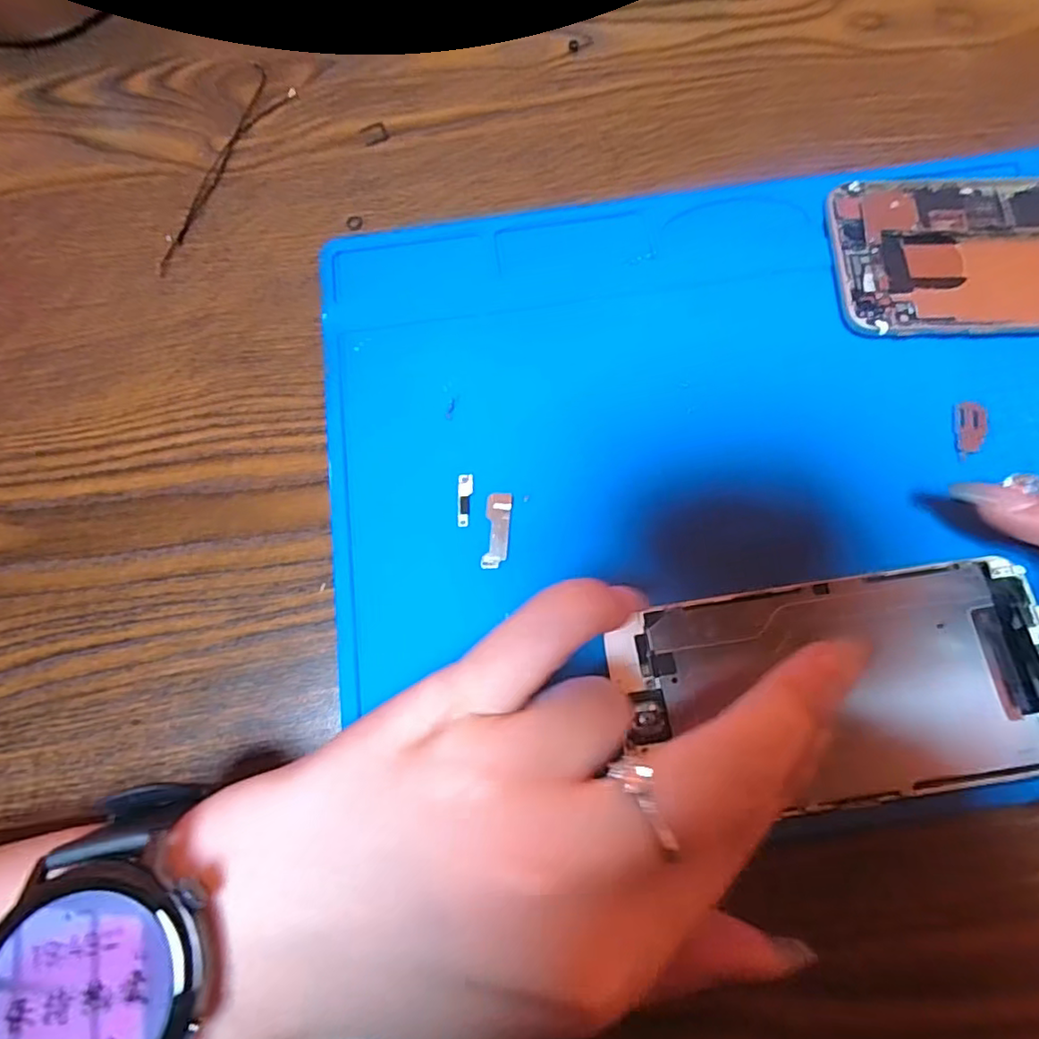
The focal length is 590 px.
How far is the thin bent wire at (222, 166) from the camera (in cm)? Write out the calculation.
Edge pixels: (266, 71), (160, 277)
Physical size ~ 9.7 cm
Size in the image = sqrt((266 - 160)**2 + (277 - 71)**2) = 232 px
Distance = focal length * physical size / size in the image = 590 * 9.7 / 232 = 24.7 cm
